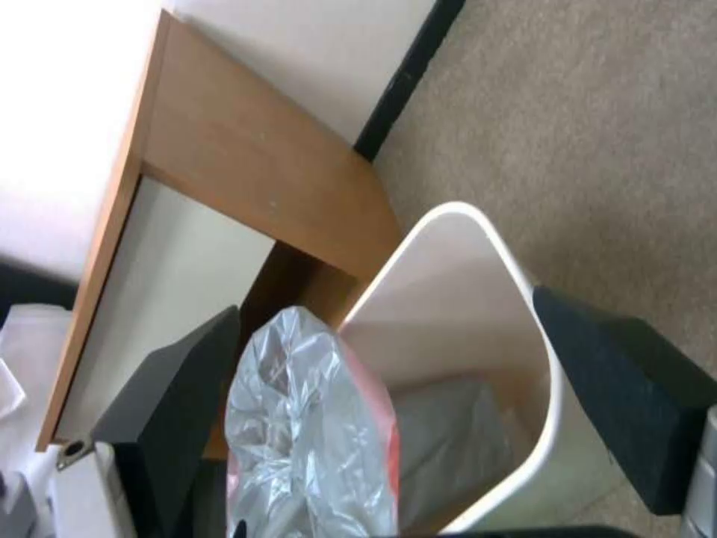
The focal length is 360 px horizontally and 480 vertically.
Checking: how far is the surface at (430, 110) from my camera right now (inches)? Format: JSON -> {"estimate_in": 28.2}
Checking: how far is the surface at (662, 170) from my camera right now (inches)? Format: JSON -> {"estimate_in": 16.0}
Checking: how far is the surface at (536, 107) from my camera right now (inches)? Format: JSON -> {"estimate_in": 21.4}
Checking: how far is the surface at (571, 101) from my camera right now (inches)? Format: JSON -> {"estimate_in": 19.8}
Checking: how far is the surface at (405, 139) from my camera right now (inches)? Format: JSON -> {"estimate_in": 29.8}
